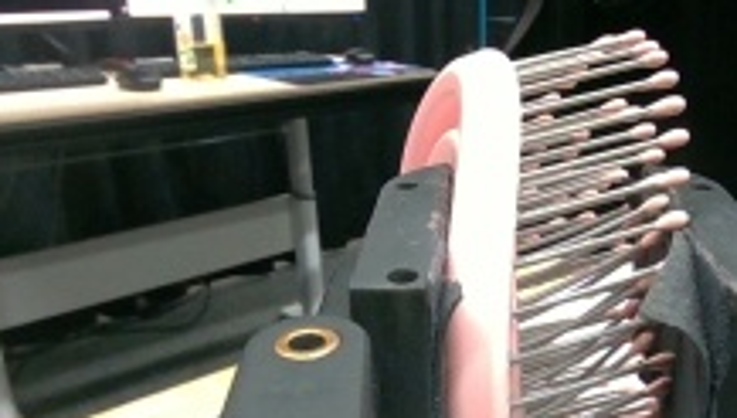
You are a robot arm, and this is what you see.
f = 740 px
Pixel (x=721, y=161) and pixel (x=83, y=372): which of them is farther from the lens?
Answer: pixel (x=83, y=372)
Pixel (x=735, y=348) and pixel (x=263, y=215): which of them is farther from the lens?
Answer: pixel (x=263, y=215)
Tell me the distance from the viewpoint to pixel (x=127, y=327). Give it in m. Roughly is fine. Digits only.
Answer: 2.2
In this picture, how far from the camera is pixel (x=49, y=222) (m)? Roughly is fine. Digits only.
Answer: 1.9
